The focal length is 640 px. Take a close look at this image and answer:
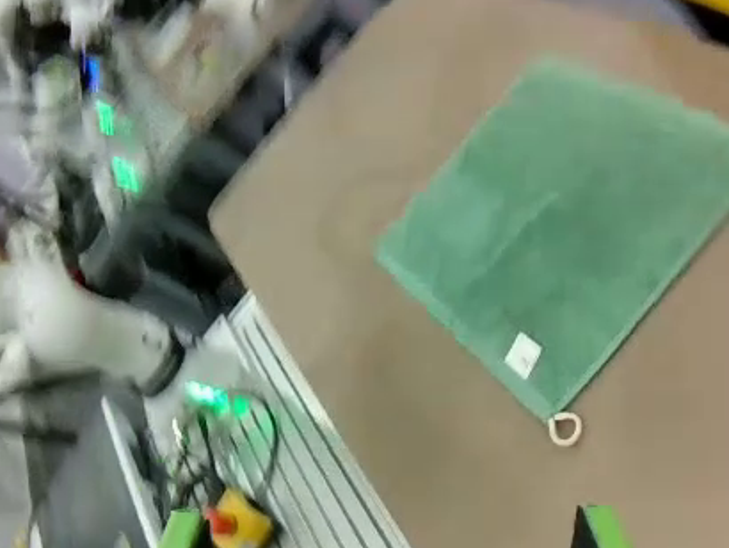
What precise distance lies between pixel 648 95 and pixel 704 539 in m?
0.45

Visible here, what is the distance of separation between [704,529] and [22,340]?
0.84 metres

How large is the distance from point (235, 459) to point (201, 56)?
1.52m

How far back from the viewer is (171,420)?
3.376 ft

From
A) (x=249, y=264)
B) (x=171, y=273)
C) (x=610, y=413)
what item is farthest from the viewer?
(x=171, y=273)

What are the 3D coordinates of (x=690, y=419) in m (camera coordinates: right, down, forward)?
(0.256, 0.108, 0.451)

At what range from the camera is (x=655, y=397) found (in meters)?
0.48

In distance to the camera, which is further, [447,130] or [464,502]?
[447,130]

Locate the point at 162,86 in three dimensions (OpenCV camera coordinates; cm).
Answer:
(-72.1, -68.6, 219.0)

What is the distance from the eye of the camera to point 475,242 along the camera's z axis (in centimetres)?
68.7

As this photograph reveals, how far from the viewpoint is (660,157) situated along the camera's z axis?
0.58m

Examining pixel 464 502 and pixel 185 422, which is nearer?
pixel 464 502

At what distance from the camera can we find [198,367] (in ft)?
3.35

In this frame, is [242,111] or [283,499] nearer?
[283,499]

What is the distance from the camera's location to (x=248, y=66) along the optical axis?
186.4 centimetres

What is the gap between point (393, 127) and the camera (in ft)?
2.93

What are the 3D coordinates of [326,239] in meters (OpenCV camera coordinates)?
(-0.051, -0.047, 0.869)

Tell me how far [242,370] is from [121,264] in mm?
1480

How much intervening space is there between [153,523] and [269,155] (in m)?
0.66

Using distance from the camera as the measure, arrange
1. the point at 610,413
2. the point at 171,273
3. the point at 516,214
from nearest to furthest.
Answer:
the point at 610,413 < the point at 516,214 < the point at 171,273

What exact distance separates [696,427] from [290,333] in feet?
1.70

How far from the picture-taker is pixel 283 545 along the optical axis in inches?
33.08

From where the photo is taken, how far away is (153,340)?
39.00 inches
